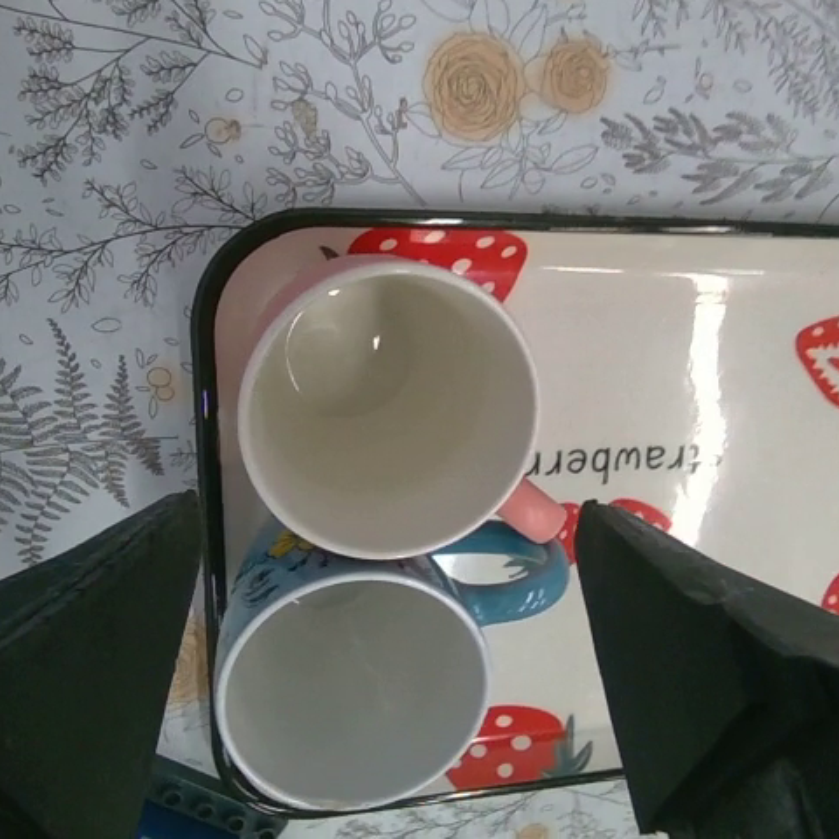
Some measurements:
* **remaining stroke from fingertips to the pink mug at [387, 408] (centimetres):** 11.1
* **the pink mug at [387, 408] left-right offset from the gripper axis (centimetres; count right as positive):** -0.3
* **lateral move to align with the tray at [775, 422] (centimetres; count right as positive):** +17.6
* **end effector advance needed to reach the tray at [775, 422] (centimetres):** 14.3
